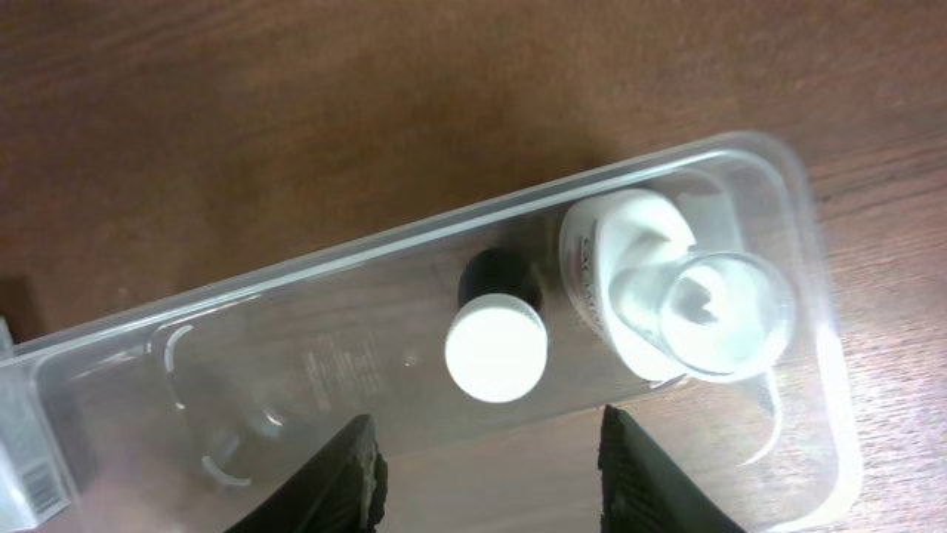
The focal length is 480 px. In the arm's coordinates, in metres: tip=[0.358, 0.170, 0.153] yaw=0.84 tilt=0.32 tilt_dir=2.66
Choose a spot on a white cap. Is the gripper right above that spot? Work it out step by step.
White cap: at (497, 342)
Where the gripper would land: (484, 353)
Gap right in the image ≈ 0.004 m
Gap up in the image ≈ 0.003 m
Image right, in the arm's axes = (cos(yaw), sin(yaw)) = (cos(0.84), sin(0.84)) = (0.667, 0.745)
Image up, in the arm's axes = (-sin(yaw), cos(yaw)) = (-0.745, 0.667)
Move = gap right * image right + gap up * image up = 0.004 * (0.667, 0.745) + 0.003 * (-0.745, 0.667) = (0.000, 0.005) m
Goal = tip + move = (0.358, 0.170) + (0.000, 0.005) = (0.358, 0.175) m
Length of the move = sqrt(0.000^2 + 0.005^2) = 0.005 m
Lined up (within 0.02 m)? 0.005 < 0.02, so yes
